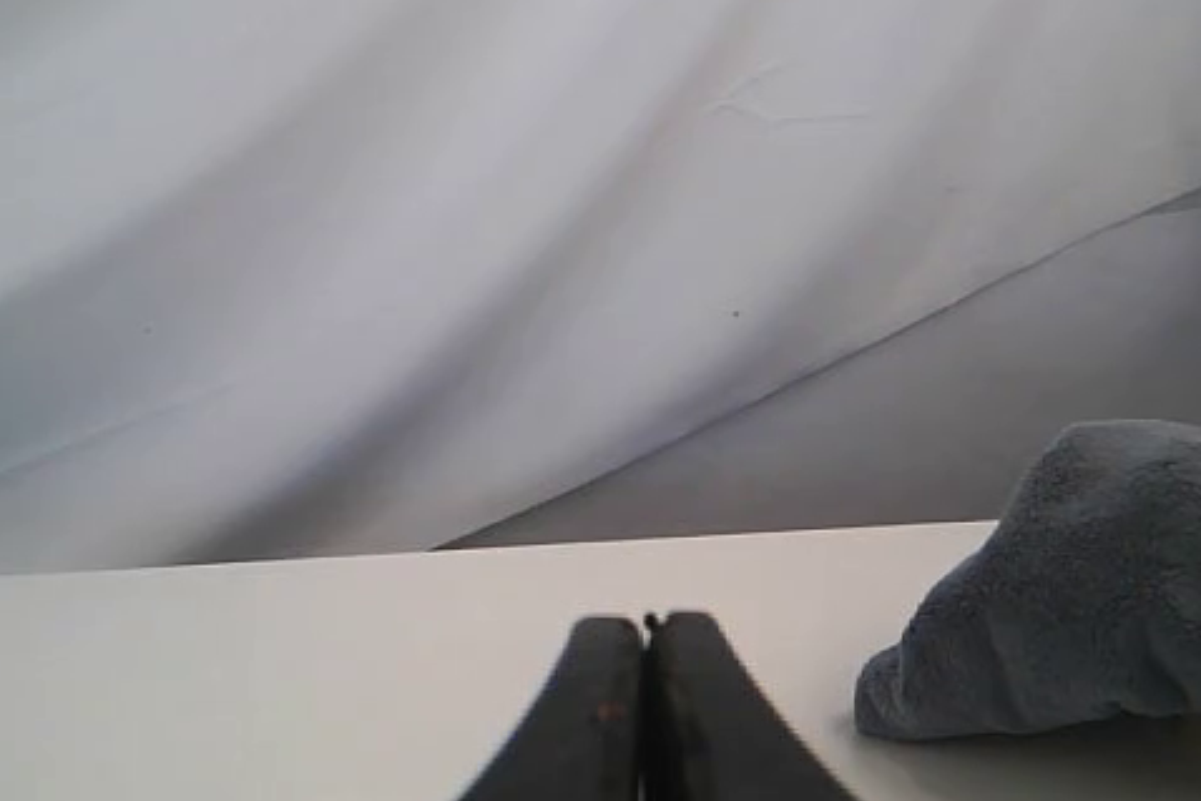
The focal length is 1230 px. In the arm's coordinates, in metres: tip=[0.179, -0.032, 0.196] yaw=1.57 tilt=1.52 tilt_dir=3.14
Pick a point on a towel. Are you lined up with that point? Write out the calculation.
Towel: pixel (1179, 593)
Going straight down, the gripper lands: below the picture
Error right in the picture ~ 0.140 m
Error up in the picture ~ 0.179 m
Picture right, in the arm's axes = (cos(yaw), sin(yaw)) = (cos(1.57), sin(1.57)) = (0.001, 1.000)
Picture up, in the arm's axes = (-sin(yaw), cos(yaw)) = (-1.000, 0.001)
Move = error right * picture right + error up * picture up = 0.140 * (0.001, 1.000) + 0.179 * (-1.000, 0.001) = (-0.179, 0.140) m
Goal = tip + move = (0.179, -0.032) + (-0.179, 0.140) = (0.000, 0.108) m
Distance to move = sqrt((-0.179)**2 + 0.140**2) = 0.227 m
Lined up (within 0.02 m)? 0.227 >= 0.02, so no
